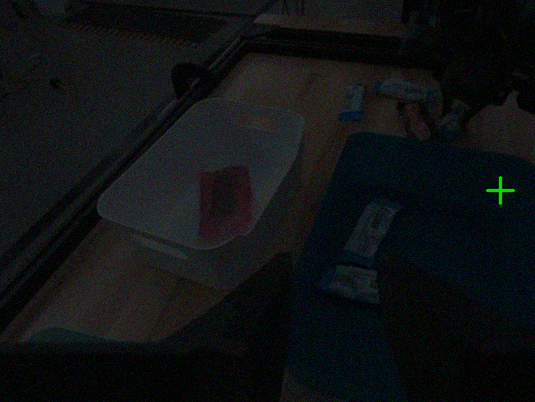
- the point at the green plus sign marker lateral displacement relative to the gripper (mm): 195 to the right
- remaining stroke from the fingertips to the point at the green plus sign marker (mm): 261
